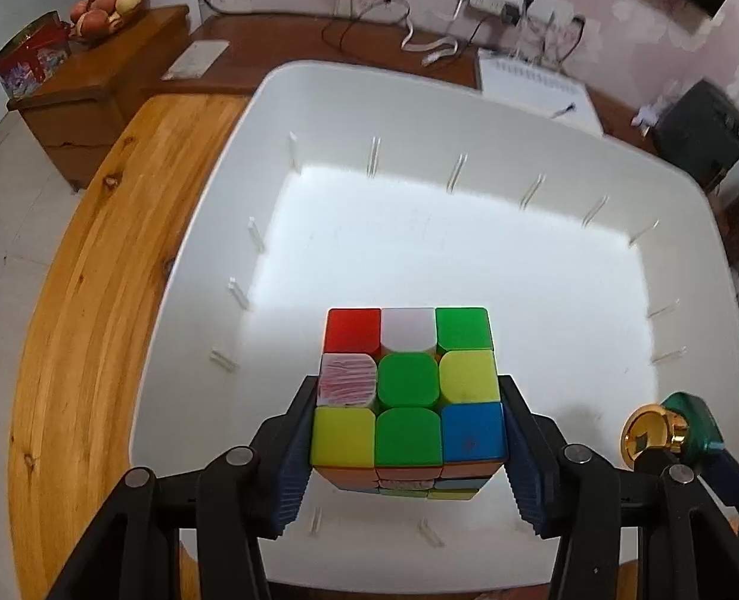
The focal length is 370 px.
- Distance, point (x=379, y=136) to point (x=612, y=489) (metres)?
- 0.223 m
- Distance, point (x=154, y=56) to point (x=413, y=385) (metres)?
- 1.017 m
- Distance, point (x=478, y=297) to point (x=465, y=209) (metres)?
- 0.068 m
